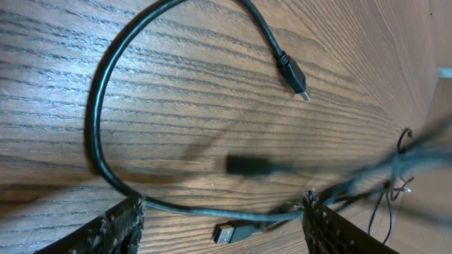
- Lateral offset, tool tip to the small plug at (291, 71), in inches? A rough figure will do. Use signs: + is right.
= 2
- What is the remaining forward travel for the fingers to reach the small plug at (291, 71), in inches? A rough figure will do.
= 4
